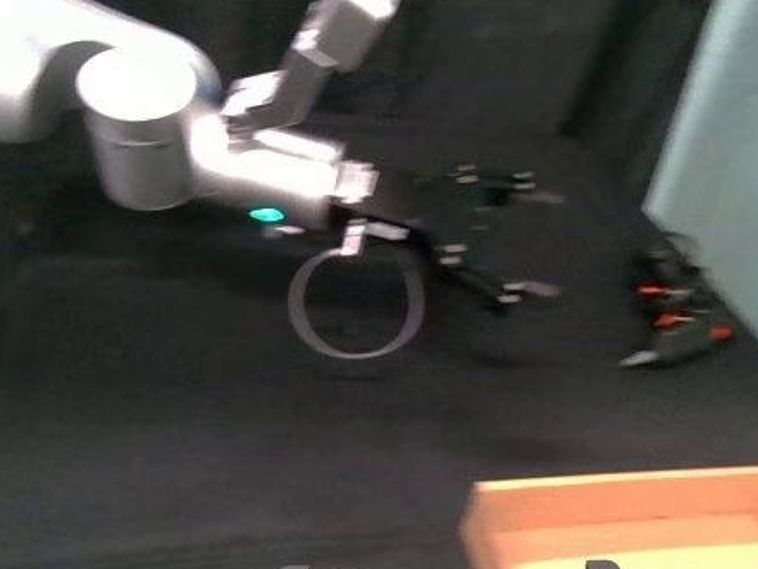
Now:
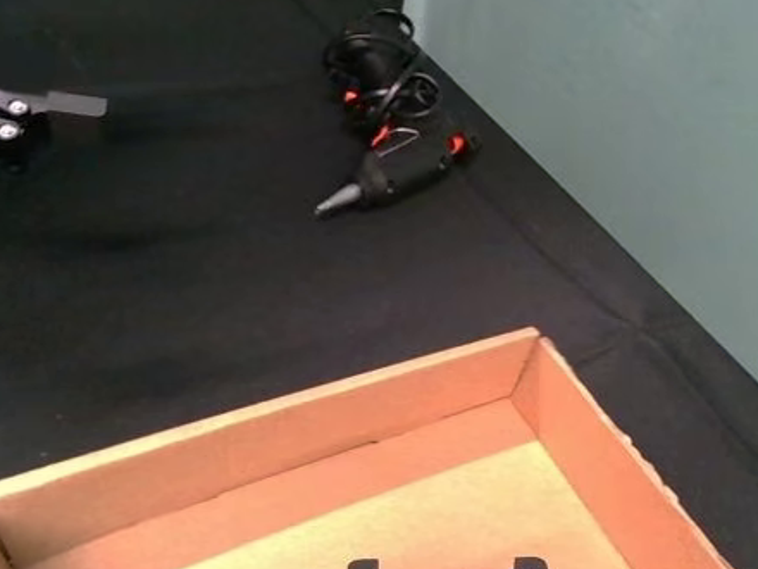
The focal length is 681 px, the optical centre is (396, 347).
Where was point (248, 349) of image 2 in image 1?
[584, 444]
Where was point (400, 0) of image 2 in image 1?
[645, 194]
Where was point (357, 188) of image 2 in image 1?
[654, 354]
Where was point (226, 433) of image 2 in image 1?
[600, 487]
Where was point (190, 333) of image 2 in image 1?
[549, 427]
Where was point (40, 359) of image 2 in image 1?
[468, 424]
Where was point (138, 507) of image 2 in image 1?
[539, 518]
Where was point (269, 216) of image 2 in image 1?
[590, 362]
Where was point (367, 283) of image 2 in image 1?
[656, 418]
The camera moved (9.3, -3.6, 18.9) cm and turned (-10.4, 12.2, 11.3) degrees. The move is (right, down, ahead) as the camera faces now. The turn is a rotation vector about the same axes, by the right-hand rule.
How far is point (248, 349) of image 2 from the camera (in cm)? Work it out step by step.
Same point in image 1: (584, 444)
Lens distortion: small
With the camera's turn undone = (584, 444) rotated by (10.4, -12.2, -11.3) degrees = (437, 296)
Disparity in x = 437 - 248 = 189 px
Pixels from centre = 437 - 396 = 41 px
Depth = (focal length * move right - pixels from centre * move ahead) / disparity = (681 * 9.3 - 41 * 18.9) / 189 = (6333.3 - 774.9) / 189 = 5558.4 / 189 = 29.4 cm
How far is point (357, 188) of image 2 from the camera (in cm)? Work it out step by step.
Same point in image 1: (654, 354)
Lens distortion: small
With the camera's turn undone = (654, 354) rotated by (10.4, -12.2, -11.3) degrees = (487, 197)
Disparity in x = 487 - 357 = 130 px
Pixels from centre = 487 - 396 = 91 px
Depth = (focal length * move right - pixels from centre * move ahead) / disparity = (681 * 9.3 - 91 * 18.9) / 130 = (6333.3 - 1719.9) / 130 = 4613.4 / 130 = 35.5 cm
